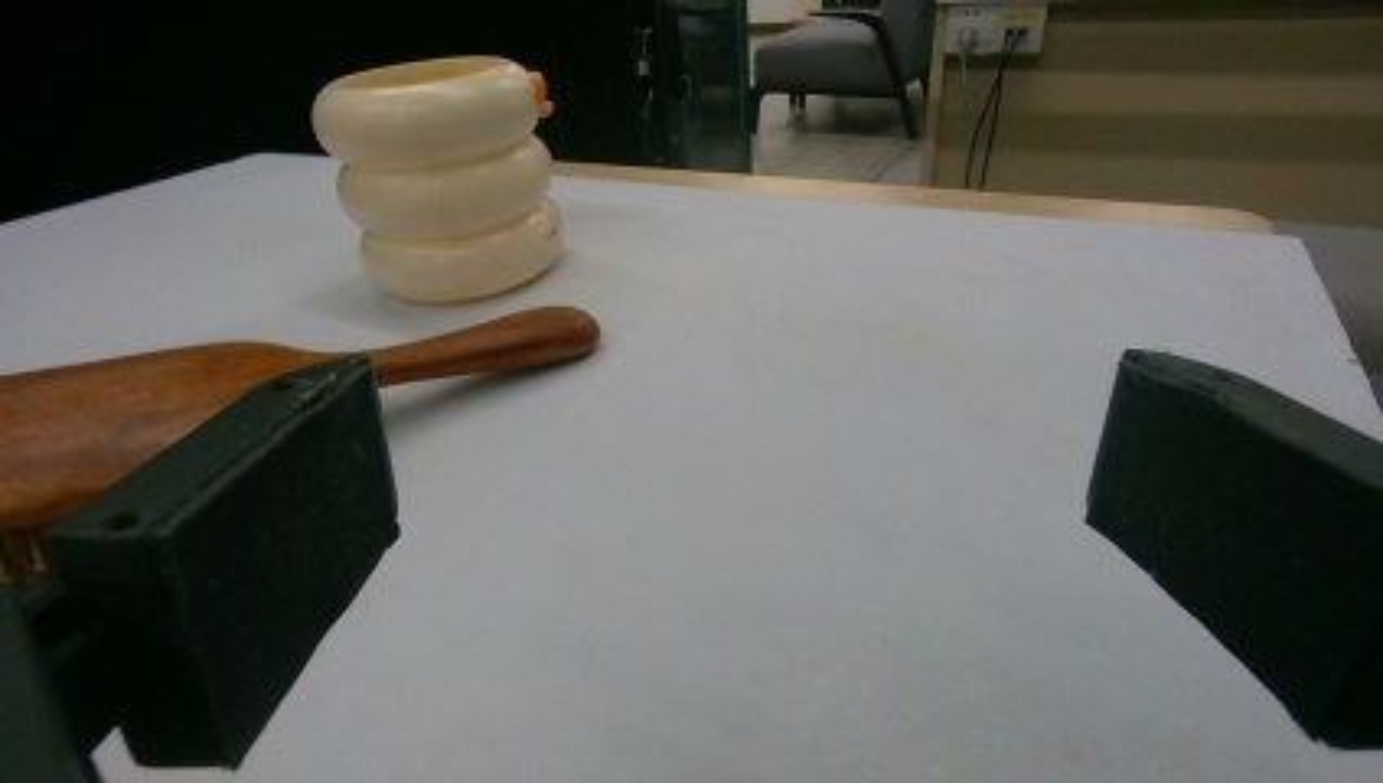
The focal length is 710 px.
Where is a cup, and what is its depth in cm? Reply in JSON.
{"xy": [441, 181], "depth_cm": 31.4}
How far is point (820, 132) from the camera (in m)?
3.504
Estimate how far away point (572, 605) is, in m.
0.182
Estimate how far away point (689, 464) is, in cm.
22.6
